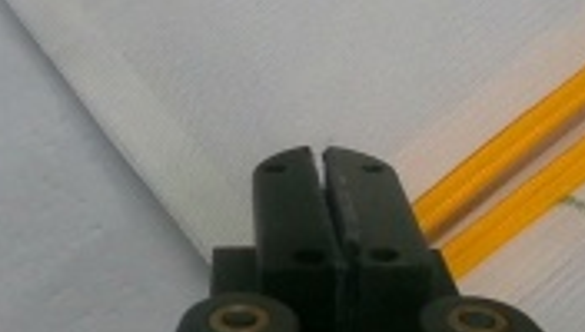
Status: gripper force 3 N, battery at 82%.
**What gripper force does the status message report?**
3 N

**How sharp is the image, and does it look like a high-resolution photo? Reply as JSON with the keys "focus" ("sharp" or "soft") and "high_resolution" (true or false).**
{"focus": "soft", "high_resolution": false}

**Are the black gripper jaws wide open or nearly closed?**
Nearly closed

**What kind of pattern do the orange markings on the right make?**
Parallel diagonal stripes

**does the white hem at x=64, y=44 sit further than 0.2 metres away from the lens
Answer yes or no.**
No.

